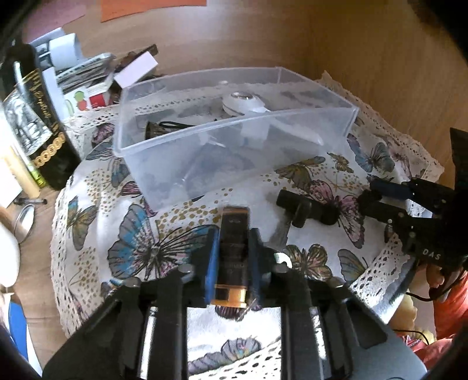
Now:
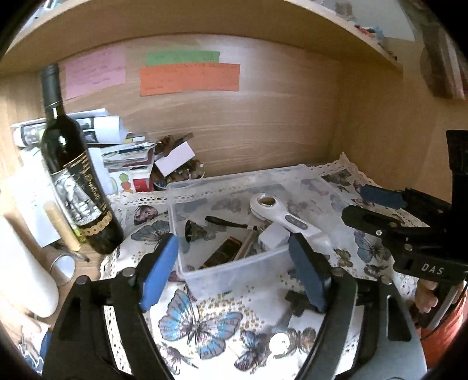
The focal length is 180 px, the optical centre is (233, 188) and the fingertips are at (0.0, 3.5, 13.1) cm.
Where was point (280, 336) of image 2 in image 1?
[278, 256]
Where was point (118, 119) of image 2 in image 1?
[73, 35]
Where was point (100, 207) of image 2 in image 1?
[50, 126]
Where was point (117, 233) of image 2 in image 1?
[74, 162]
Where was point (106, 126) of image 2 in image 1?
[60, 44]
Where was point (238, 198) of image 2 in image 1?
[208, 104]
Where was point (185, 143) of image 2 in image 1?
[146, 52]
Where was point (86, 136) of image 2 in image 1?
[41, 61]
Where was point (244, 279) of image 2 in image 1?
[217, 178]
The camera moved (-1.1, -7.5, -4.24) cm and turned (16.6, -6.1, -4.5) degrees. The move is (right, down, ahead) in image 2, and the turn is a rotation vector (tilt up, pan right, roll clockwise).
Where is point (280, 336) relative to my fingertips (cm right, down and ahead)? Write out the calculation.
In image 1: (278, 256)
Lens distortion: too large to triangulate
Estimated depth ~ 14.5 cm
Right of the camera ~ 5.2 cm
Down from the camera ~ 16.5 cm
From the fingertips = (right, down, depth) - fingertips = (5.2, 16.5, 14.5) - (0.0, 3.5, 13.1) = (5.2, 13.0, 1.4) cm
Would closing now pinch that exact spot? no
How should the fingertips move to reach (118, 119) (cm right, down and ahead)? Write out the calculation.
In image 1: (73, 35)
Lens distortion: too large to triangulate
Estimated depth ~ 19.9 cm
Right of the camera ~ -16.1 cm
Down from the camera ~ -9.7 cm
From the fingertips = (right, down, depth) - fingertips = (-16.1, -9.7, 19.9) - (0.0, 3.5, 13.1) = (-16.1, -13.2, 6.8) cm
Would closing now pinch that exact spot? no
